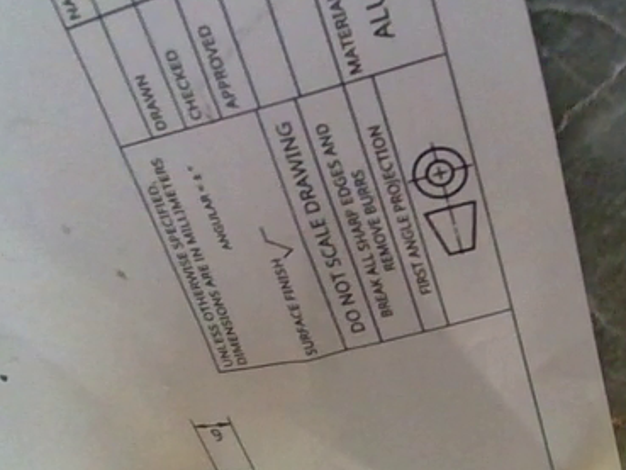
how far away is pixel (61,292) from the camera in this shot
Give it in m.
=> 0.090
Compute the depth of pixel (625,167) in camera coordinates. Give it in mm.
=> 68
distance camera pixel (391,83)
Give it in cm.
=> 7.1
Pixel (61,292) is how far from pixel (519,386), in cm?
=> 6.0
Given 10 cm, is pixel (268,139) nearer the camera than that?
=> yep
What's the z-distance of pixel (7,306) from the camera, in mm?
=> 93
